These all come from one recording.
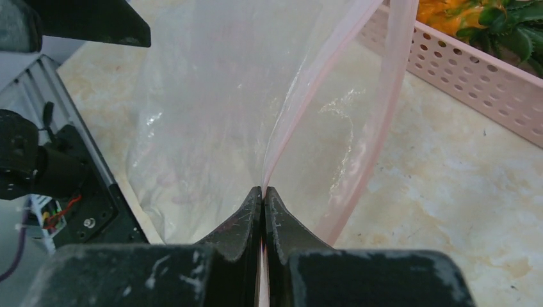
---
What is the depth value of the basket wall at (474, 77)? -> about 24.2 cm
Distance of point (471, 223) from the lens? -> about 25.4 cm
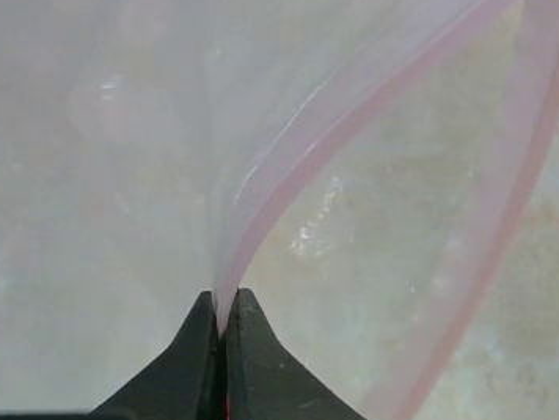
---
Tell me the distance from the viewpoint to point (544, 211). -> about 35.2 cm
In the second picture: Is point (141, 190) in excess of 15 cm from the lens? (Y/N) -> Y
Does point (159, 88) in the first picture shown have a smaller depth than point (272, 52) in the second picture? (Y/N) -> N
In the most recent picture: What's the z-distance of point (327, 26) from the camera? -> about 35.2 cm
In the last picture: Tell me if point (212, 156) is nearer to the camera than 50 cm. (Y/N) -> Y
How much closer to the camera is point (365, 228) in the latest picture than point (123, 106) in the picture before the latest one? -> 8.8 cm
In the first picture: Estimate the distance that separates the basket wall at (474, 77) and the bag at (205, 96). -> about 31.1 cm
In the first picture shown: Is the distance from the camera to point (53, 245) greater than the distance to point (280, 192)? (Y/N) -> Y
